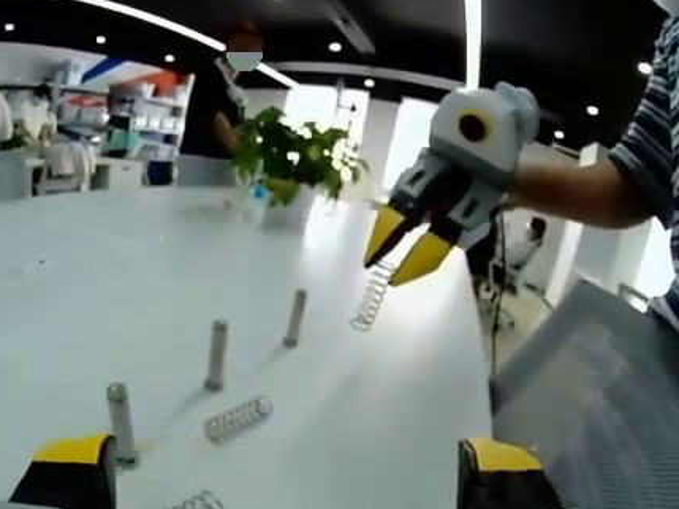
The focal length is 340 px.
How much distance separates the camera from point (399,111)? about 4986 millimetres
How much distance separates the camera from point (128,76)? about 3855 millimetres
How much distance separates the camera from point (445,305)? about 584 millimetres
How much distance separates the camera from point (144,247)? about 508 millimetres
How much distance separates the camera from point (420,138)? about 4849 millimetres
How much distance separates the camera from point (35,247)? about 385 millimetres
